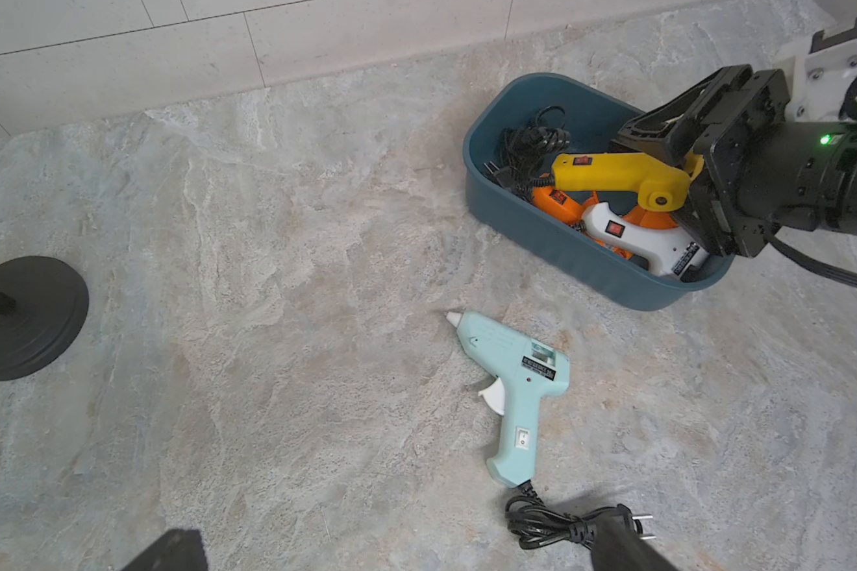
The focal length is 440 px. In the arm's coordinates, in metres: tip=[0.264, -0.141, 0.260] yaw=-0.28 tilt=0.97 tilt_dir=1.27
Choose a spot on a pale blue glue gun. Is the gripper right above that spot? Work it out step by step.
Pale blue glue gun: at (530, 367)
Spot straight below the gripper: (395, 550)
Error right in the image ≈ 0.108 m
Error up in the image ≈ 0.120 m
Image right, in the arm's axes = (cos(yaw), sin(yaw)) = (cos(-0.28), sin(-0.28)) = (0.961, -0.276)
Image up, in the arm's axes = (-sin(yaw), cos(yaw)) = (0.276, 0.961)
Move = error right × image right + error up × image up = 0.108 × (0.961, -0.276) + 0.120 × (0.276, 0.961) = (0.137, 0.086) m
Target = tip + move = (0.264, -0.141) + (0.137, 0.086) = (0.401, -0.055) m
Length of the move = √(0.137² + 0.086²) = 0.162 m
Lined up (within 0.02 m)? 0.162 ≥ 0.02, so no
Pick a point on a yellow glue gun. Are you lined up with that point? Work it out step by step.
Yellow glue gun: at (659, 183)
Spot straight below the gripper: (395, 550)
Error right in the image ≈ 0.210 m
Error up in the image ≈ 0.237 m
Image right, in the arm's axes = (cos(yaw), sin(yaw)) = (cos(-0.28), sin(-0.28)) = (0.961, -0.276)
Image up, in the arm's axes = (-sin(yaw), cos(yaw)) = (0.276, 0.961)
Move = error right × image right + error up × image up = 0.210 × (0.961, -0.276) + 0.237 × (0.276, 0.961) = (0.267, 0.170) m
Target = tip + move = (0.264, -0.141) + (0.267, 0.170) = (0.531, 0.029) m
Length of the move = √(0.267² + 0.170²) = 0.317 m
Lined up (within 0.02 m)? 0.317 ≥ 0.02, so no
